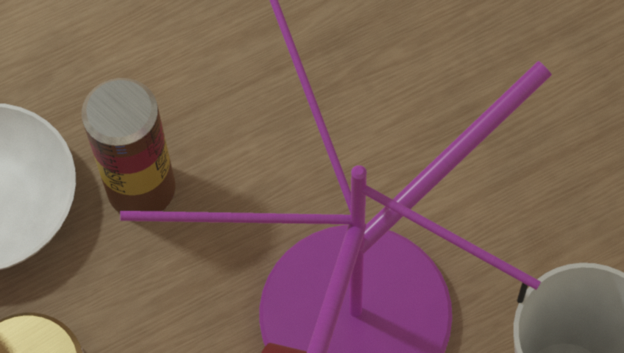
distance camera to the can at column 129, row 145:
41.3 inches
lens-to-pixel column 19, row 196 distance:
46.0 inches
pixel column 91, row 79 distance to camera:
47.9 inches
